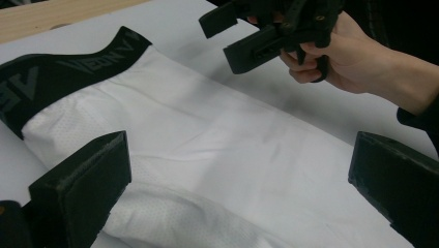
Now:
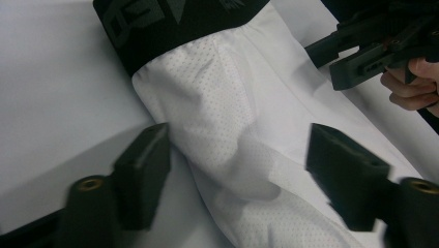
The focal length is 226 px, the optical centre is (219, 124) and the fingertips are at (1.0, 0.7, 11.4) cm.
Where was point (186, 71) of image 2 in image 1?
[44, 127]
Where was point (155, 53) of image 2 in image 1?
[22, 123]
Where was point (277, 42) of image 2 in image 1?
[163, 74]
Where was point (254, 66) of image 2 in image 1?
[126, 102]
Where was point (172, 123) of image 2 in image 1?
[48, 163]
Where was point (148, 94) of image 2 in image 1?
[35, 148]
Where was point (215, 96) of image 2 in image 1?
[68, 136]
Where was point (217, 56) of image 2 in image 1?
[71, 109]
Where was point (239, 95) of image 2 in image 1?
[104, 128]
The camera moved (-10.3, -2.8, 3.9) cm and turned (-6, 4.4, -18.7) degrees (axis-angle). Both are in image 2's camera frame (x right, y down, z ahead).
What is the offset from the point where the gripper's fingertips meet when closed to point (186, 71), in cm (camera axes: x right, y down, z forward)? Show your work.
In image 1: (44, 127)
Lens distortion: small
Corrected for the turn = (44, 127) rotated by (6, -4.4, 18.7) degrees = (24, 39)
Parallax in x = 24 − 186 = -162 px
Pixels from centre = 24 − 219 = -195 px
Depth = (focal length × move right − pixels from centre × move ahead) / parallax = (226 × (-10.3) − (-195) × 3.9) / (-162) = (-2327.8 − (-760.5)) / (-162) = -1567.3 / (-162) = 9.7 cm
Right of the camera = (x − centre x) × depth / focal length = (186 − 219) × 9.7 / 226 = -1.4 cm
Down from the camera = (y − centre y) × depth / focal length = (71 − 124) × 9.7 / 226 = -2.3 cm
From the fingertips = (right, down, depth) − fingertips = (-1.4, -2.3, 9.7) − (1.0, 0.7, 11.4) = (-2.4, -3.0, -1.7) cm
Between the fingers? no
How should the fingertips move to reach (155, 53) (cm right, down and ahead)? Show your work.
In image 1: (22, 123)
Lens distortion: small
Corrected for the turn = (22, 123) rotated by (6, -4.4, 18.7) degrees = (1, 26)
Parallax in x = 1 − 155 = -154 px
Pixels from centre = 1 − 219 = -218 px
Depth = (focal length × move right − pixels from centre × move ahead) / parallax = (226 × (-10.3) − (-218) × 3.9) / (-154) = (-2327.8 − (-850.2)) / (-154) = -1477.6 / (-154) = 9.6 cm
Right of the camera = (x − centre x) × depth / focal length = (155 − 219) × 9.6 / 226 = -2.7 cm
Down from the camera = (y − centre y) × depth / focal length = (53 − 124) × 9.6 / 226 = -3.0 cm
From the fingertips = (right, down, depth) − fingertips = (-2.7, -3.0, 9.6) − (1.0, 0.7, 11.4) = (-3.7, -3.7, -1.8) cm
Between the fingers? no
